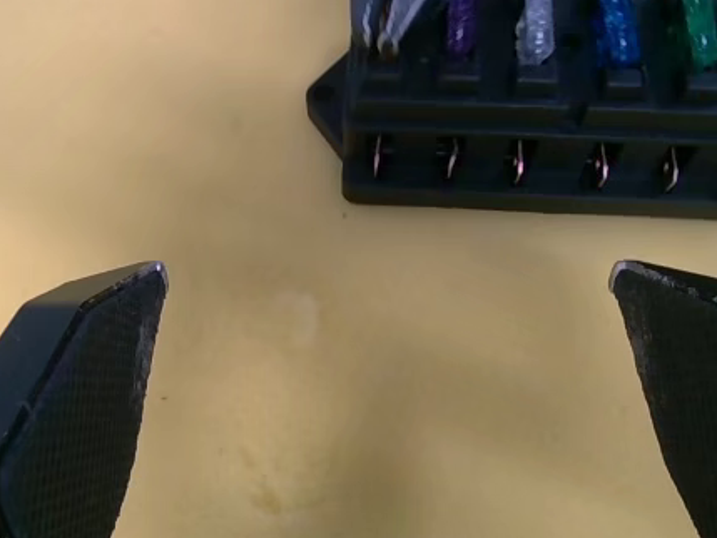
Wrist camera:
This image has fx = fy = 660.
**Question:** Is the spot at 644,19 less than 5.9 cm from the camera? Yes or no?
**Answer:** No.

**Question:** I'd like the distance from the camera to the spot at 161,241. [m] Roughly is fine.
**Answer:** It's roughly 0.15 m from the lens.

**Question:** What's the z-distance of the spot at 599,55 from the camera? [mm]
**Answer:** Roughly 135 mm from the viewpoint.

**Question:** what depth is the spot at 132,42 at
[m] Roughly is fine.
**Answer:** I'd say 0.18 m.

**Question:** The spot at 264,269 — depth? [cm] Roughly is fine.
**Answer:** About 15 cm from the camera.

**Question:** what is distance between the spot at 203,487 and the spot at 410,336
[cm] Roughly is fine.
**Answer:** My estimate is 5 cm.

